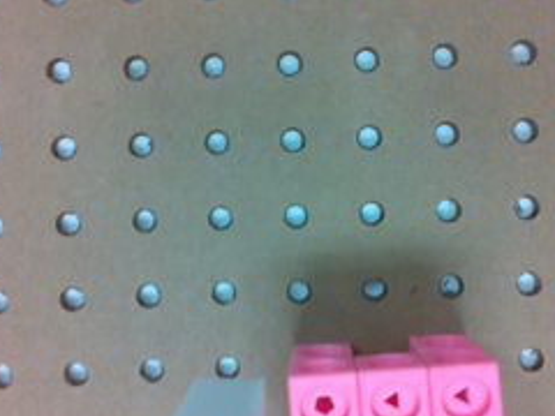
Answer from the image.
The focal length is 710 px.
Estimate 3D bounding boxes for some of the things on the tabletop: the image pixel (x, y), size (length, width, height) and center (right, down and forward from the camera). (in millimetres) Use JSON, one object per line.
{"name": "pink toy block", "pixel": [445, 340], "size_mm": [20, 3, 18], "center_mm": [52, 43, 224]}

